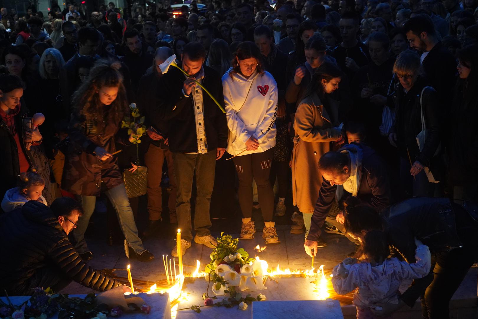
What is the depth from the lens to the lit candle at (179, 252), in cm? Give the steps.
Edges: (177, 228), (181, 275)
Actual size across the line of sight ≈ 38.4 cm
Size in pixels = √((181 - 177)² + (275 - 228)²) = 47 px
Focal length ≈ 510 px
Depth = focal length · actual size / size in pixels = 510 · 38.4 / 47 = 416.7 cm
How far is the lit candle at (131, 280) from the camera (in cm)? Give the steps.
Edges: (128, 264), (132, 293)
Actual size across the line of sight ≈ 22.4 cm
Size in pixels = √((132 - 128)² + (293 - 264)²) = 29 px
Depth = focal length · actual size / size in pixels = 510 · 22.4 / 29 = 393.9 cm
